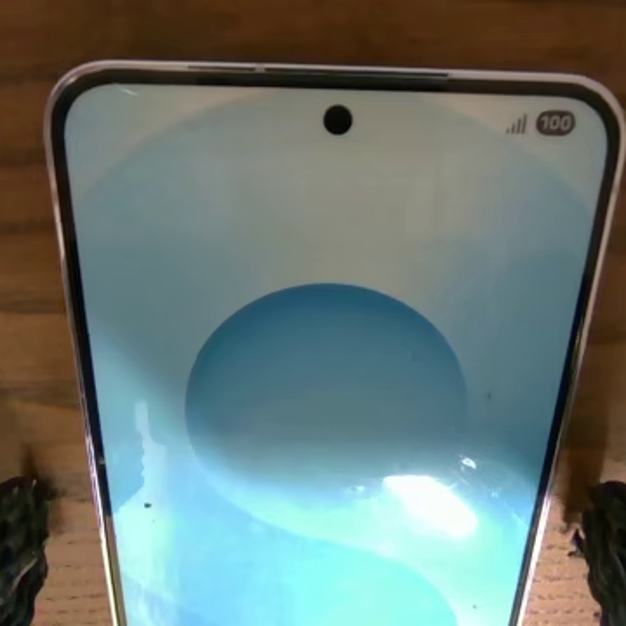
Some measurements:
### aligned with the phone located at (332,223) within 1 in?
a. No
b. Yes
a. No

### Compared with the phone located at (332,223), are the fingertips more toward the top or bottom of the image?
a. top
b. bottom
b. bottom

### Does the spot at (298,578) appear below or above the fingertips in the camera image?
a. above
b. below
b. below

